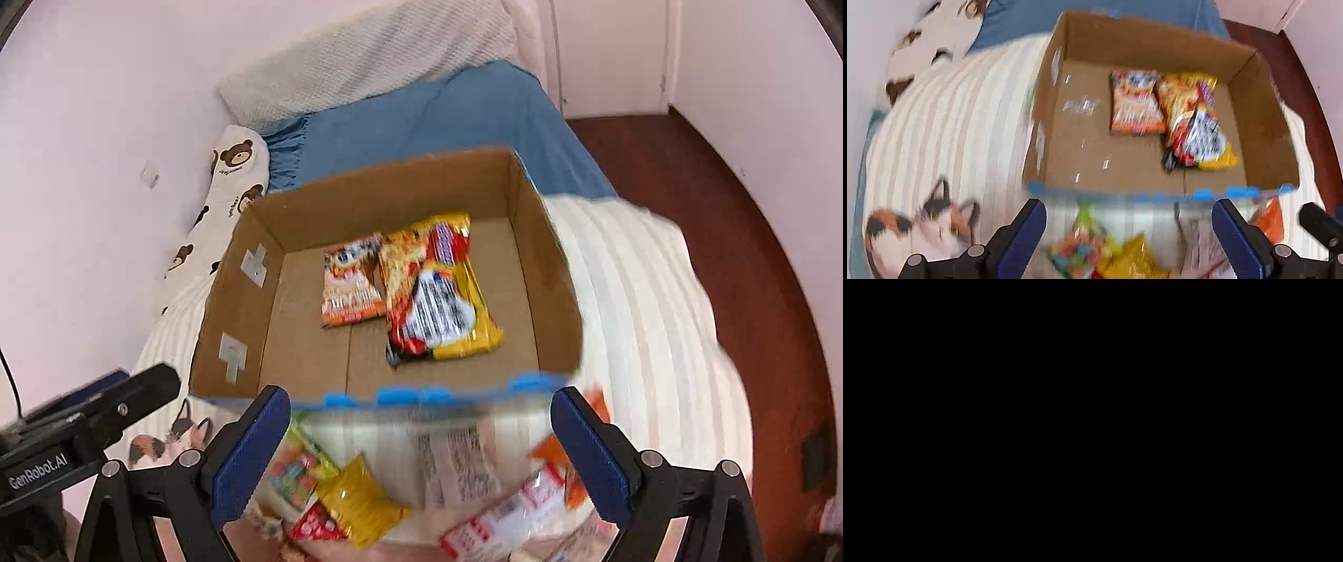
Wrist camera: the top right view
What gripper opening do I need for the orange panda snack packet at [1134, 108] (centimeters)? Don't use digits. Seven centimetres
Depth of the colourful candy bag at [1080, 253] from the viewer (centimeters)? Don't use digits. Twenty-eight centimetres
